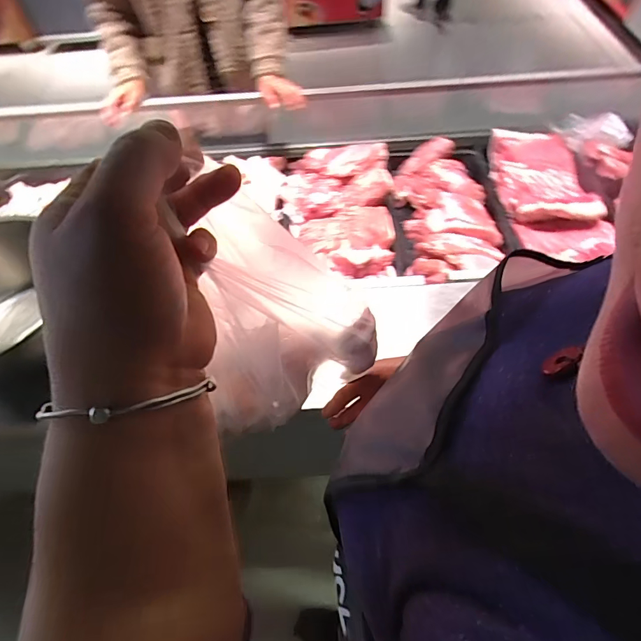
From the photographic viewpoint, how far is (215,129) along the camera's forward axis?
52.51 inches

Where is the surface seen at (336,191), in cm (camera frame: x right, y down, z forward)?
(4.7, -38.6, 122.8)

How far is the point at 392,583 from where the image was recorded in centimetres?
20.0

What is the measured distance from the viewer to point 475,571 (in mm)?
152

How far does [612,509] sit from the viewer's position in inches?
5.80

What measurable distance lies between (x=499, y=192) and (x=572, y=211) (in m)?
0.199

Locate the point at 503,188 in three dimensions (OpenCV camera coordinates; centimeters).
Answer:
(52.9, -38.3, 118.8)

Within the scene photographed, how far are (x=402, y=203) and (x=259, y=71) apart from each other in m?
0.549

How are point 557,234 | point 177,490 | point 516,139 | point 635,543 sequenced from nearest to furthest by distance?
point 635,543 → point 177,490 → point 557,234 → point 516,139

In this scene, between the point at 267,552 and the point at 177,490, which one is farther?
the point at 267,552

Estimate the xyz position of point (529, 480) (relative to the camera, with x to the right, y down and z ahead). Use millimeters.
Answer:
(90, 68, 176)

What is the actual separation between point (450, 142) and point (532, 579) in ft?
4.649

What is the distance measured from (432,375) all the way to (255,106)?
1174mm

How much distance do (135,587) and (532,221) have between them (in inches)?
48.49

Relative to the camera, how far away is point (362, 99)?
1.201 metres

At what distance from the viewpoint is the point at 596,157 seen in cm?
123.0

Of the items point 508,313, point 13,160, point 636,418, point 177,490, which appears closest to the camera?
point 636,418

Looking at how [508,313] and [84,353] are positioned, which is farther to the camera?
[508,313]

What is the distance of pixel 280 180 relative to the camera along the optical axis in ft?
4.116

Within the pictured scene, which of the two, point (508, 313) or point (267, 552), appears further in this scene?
point (267, 552)

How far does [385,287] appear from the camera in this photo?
756 millimetres

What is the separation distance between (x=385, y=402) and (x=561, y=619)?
18.1cm

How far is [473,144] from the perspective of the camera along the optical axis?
1362mm
